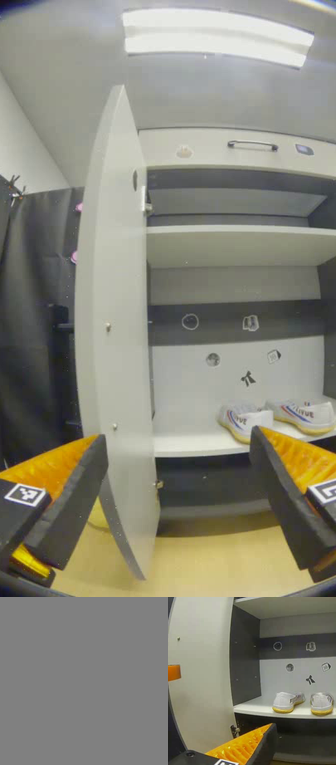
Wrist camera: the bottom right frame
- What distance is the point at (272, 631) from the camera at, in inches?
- about 29.7 in
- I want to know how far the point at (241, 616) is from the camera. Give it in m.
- about 0.619 m
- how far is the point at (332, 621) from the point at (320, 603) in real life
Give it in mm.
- about 139 mm
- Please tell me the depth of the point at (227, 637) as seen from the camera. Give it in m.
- about 0.553 m
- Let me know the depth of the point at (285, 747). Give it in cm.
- about 57.2 cm
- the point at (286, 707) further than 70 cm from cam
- no
